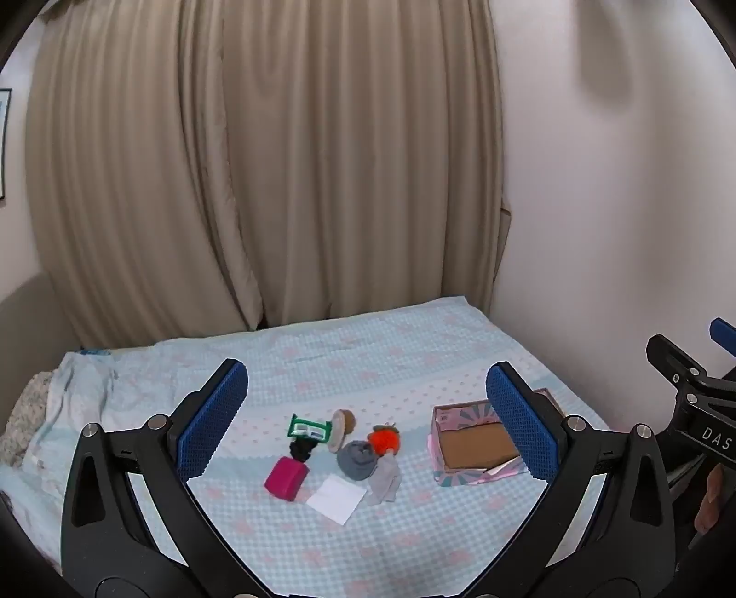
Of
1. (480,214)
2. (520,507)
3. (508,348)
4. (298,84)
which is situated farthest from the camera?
(480,214)

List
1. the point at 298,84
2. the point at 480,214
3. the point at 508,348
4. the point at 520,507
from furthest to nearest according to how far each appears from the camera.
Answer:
the point at 480,214
the point at 508,348
the point at 298,84
the point at 520,507

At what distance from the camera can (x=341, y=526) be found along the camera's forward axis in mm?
436

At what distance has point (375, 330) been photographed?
107.3 centimetres

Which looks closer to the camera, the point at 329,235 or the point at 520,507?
the point at 520,507

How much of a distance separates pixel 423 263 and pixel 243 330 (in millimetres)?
763

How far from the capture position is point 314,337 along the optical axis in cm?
102.3

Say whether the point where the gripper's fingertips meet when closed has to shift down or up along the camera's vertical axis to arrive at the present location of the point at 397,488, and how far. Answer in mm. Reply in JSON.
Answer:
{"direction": "down", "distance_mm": 430}

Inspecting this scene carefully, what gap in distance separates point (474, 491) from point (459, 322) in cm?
71.2

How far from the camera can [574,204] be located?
27.98 inches

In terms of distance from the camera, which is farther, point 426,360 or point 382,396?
point 426,360

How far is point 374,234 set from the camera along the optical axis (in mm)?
1060

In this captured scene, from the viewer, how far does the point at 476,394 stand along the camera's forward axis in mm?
788

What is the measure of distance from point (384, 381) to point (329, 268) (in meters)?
0.478

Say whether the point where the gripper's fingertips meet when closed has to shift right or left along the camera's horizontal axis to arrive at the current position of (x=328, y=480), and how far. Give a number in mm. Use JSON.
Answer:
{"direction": "left", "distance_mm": 93}

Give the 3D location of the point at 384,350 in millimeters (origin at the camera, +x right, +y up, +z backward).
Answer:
(61, -230, -1000)

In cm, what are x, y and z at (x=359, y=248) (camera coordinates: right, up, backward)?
(-3.2, 14.1, -105.8)

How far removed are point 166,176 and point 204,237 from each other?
26.7 centimetres

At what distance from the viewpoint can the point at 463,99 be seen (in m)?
0.887

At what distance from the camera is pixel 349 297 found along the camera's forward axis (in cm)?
112.3

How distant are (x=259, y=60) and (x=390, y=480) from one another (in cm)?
132.6

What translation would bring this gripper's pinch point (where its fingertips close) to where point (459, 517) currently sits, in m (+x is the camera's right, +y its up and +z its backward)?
(0.199, -0.467, -0.307)

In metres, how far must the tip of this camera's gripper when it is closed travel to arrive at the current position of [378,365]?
0.836

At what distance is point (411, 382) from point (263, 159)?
90.1 centimetres

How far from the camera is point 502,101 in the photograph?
0.885 meters

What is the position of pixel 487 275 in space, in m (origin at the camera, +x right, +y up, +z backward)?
(0.524, 0.046, -1.166)
